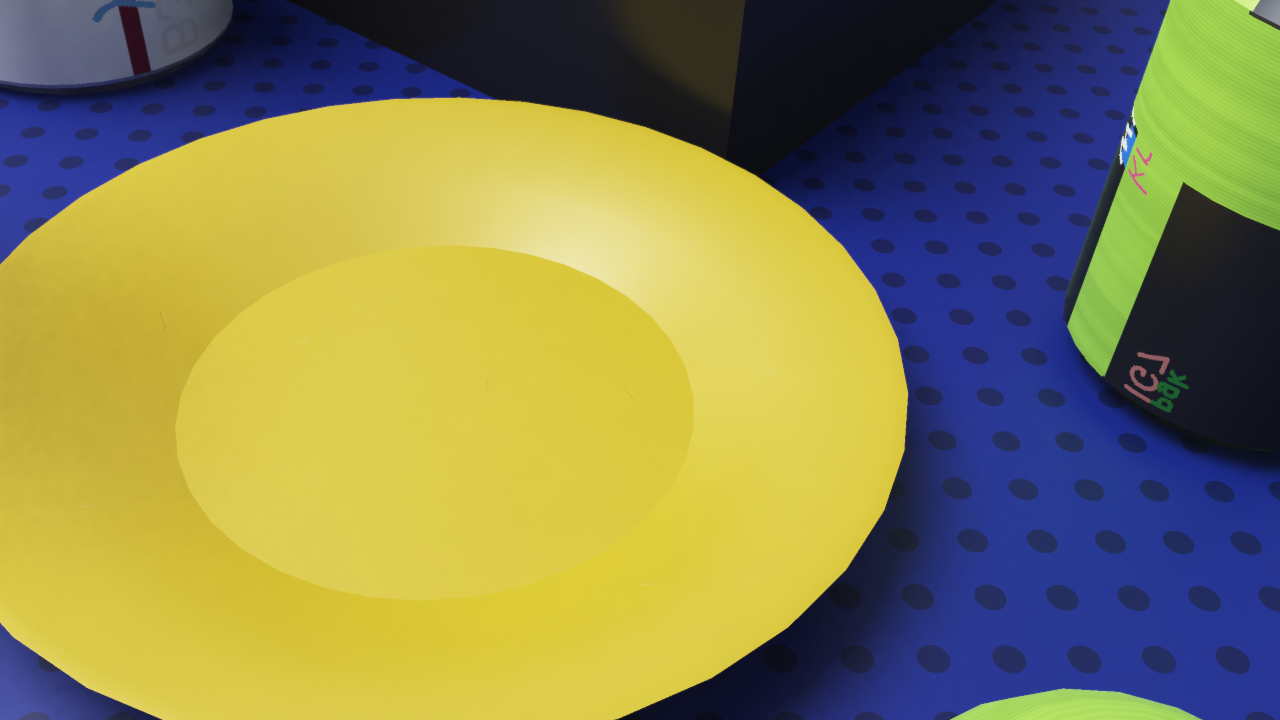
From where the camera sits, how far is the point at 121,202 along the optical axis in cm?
25.2

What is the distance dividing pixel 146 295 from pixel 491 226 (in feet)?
0.23

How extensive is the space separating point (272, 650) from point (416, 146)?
0.433 feet

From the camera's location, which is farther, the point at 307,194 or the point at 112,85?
the point at 112,85

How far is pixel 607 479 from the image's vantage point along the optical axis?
0.22 m

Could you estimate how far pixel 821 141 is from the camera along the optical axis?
318 mm

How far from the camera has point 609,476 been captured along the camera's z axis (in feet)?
0.73

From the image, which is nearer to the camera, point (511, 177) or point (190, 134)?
point (511, 177)

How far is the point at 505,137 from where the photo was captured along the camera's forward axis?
282mm

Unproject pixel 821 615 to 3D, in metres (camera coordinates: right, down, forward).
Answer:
(0.030, 0.042, 0.207)

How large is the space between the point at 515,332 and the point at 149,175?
3.24 inches

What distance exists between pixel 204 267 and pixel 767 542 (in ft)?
0.42

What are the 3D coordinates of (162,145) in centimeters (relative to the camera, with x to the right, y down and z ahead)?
(-11.3, -5.1, 29.9)

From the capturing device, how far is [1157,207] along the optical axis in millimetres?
224

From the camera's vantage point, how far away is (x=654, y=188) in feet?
0.89

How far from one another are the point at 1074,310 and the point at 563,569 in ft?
0.39

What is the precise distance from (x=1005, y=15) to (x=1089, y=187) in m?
0.09

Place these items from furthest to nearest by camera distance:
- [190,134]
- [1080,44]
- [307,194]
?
[1080,44] > [190,134] > [307,194]

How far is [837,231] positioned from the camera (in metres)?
0.29

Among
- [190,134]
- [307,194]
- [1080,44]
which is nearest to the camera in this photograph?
[307,194]

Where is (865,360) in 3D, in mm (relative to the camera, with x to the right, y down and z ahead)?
(41, 0, 229)

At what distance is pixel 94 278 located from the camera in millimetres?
239
